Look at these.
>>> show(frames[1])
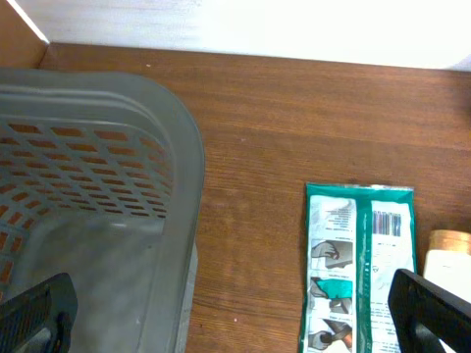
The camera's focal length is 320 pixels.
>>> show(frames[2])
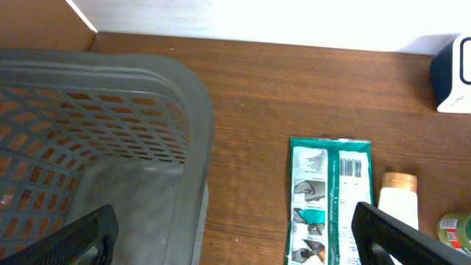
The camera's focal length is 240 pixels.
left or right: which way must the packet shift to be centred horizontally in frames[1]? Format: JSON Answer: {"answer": "left"}
